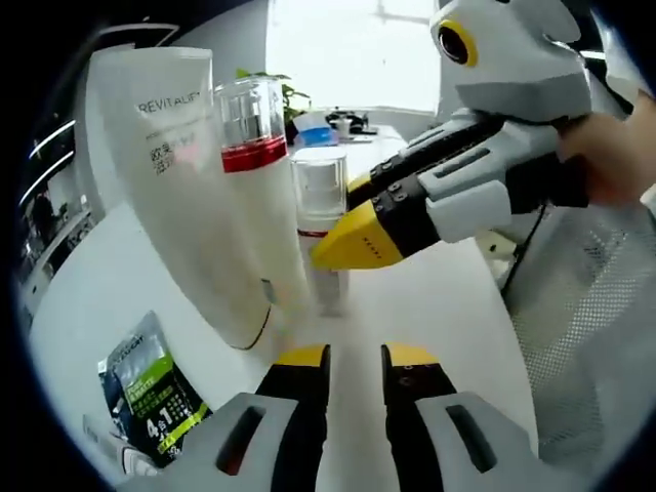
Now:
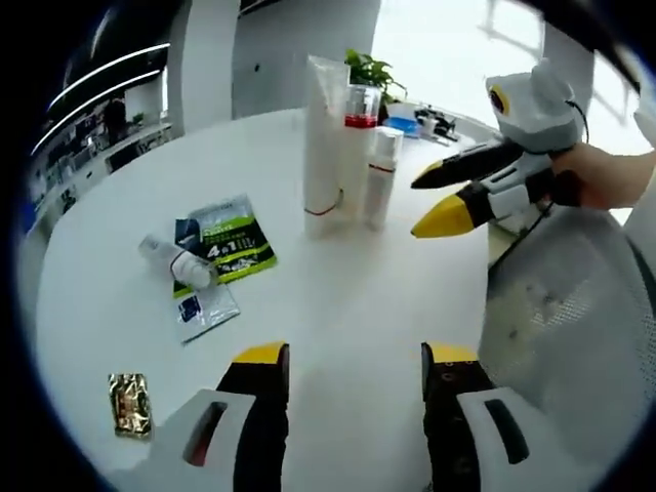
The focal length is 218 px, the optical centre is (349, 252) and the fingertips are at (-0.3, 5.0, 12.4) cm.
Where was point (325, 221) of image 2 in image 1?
[267, 337]
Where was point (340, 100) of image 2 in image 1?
[206, 126]
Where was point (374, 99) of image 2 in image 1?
[271, 104]
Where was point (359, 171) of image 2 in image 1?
[281, 242]
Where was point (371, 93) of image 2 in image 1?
[262, 93]
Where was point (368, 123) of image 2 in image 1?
[271, 151]
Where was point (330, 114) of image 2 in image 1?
[182, 160]
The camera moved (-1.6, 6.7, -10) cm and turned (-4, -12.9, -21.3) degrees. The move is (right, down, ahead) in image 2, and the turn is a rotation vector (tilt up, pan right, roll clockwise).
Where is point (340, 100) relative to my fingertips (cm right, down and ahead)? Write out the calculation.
Same point in image 1: (206, 126)
Lens distortion: too large to triangulate
Depth by eye ≈ 16.1 cm
Right of the camera ≈ -0.8 cm
Down from the camera ≈ -13.7 cm
Offset = (right, down, depth) - fingertips = (-0.8, -13.7, 16.1) - (-0.3, 5.0, 12.4) = (-0.5, -18.7, 3.7) cm
If I closed now, would that point be between the fingertips? no
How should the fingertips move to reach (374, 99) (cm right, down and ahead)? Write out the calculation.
Same point in image 1: (271, 104)
Lens distortion: too large to triangulate
Depth by eye ≈ 19.0 cm
Right of the camera ≈ 2.7 cm
Down from the camera ≈ -16.4 cm
Offset = (right, down, depth) - fingertips = (2.7, -16.4, 19.0) - (-0.3, 5.0, 12.4) = (3.0, -21.4, 6.6) cm
If I closed now, would that point be between the fingertips? no
